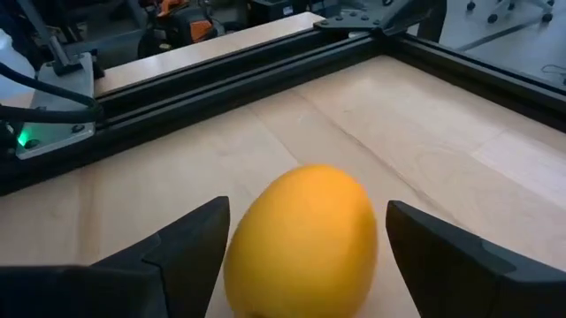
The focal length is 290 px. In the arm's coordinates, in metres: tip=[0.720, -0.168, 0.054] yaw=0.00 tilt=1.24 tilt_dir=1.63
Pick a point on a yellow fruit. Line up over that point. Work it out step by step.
Yellow fruit: at (299, 264)
Spot straight below the gripper: (312, 210)
Error right in the image: about -0.006 m
Error up in the image: about -0.024 m
Image right, in the arm's axes = (cos(yaw), sin(yaw)) = (cos(0.00), sin(0.00)) = (1.000, 0.000)
Image up, in the arm's axes = (-sin(yaw), cos(yaw)) = (0.000, 1.000)
Move = error right * image right + error up * image up = -0.006 * (1.000, 0.000) + (-0.024) * (0.000, 1.000) = (-0.006, -0.024) m
Goal = tip + move = (0.720, -0.168) + (-0.006, -0.024) = (0.714, -0.192) m
Length of the move = sqrt((-0.006)^2 + (-0.024)^2) = 0.025 m
Lined up before moving (within 0.02 m)? 0.025 >= 0.02, so no
